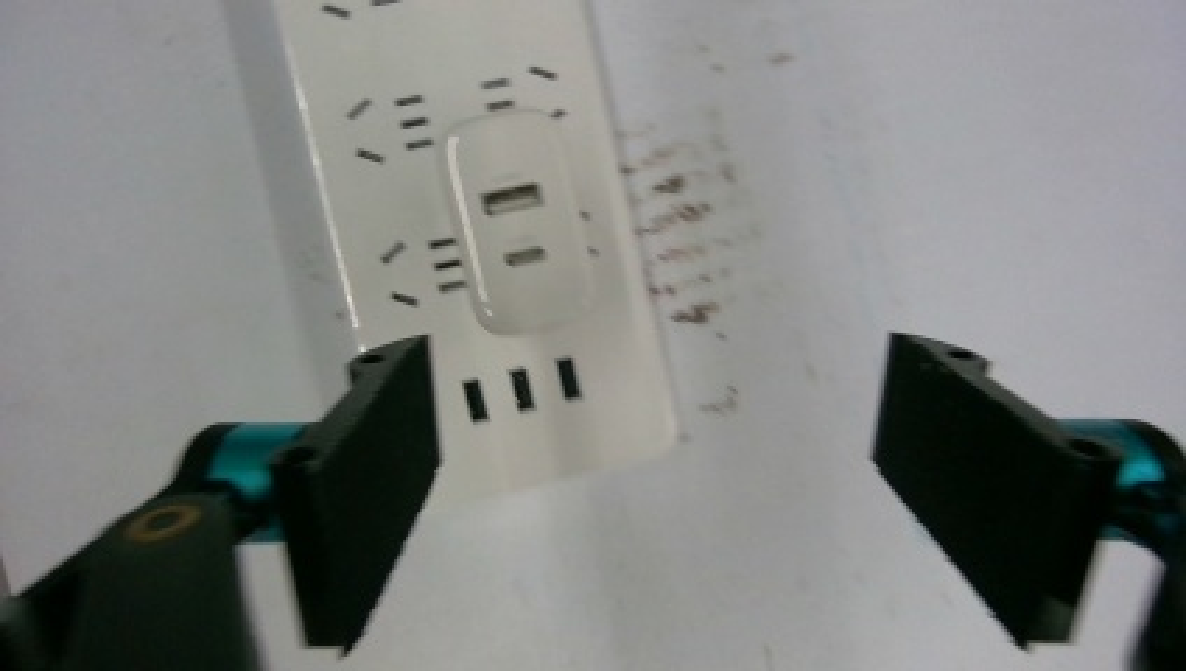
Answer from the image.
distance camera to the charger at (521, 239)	17.8 centimetres
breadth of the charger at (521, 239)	3.5 centimetres
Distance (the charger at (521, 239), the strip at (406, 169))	3.8 centimetres
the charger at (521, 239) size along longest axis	6.4 centimetres
